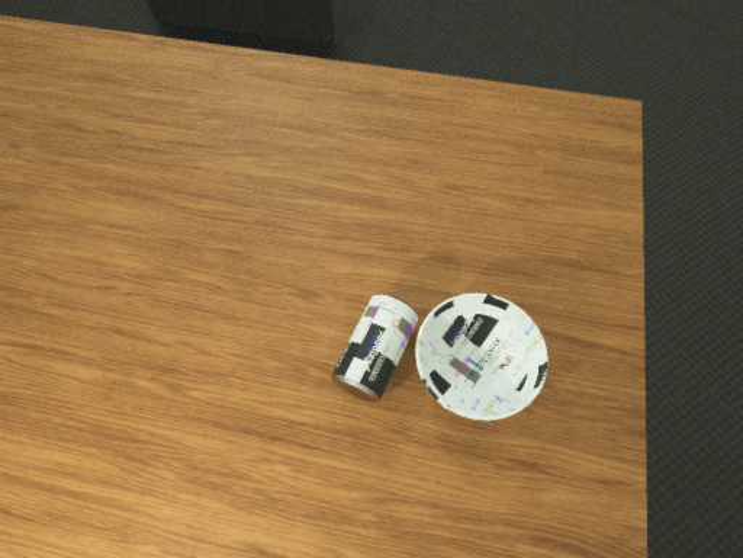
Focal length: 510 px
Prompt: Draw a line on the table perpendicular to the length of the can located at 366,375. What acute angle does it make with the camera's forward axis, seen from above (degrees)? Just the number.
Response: 64

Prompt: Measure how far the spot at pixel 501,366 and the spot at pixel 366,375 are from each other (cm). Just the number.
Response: 18.2

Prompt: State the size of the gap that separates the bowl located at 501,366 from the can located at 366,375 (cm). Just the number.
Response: 1.2

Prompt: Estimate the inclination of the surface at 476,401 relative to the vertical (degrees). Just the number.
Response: 53

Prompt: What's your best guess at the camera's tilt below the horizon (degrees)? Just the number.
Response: 64

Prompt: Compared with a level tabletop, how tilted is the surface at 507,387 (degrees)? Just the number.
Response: 36

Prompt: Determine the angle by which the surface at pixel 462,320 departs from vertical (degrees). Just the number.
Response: 47

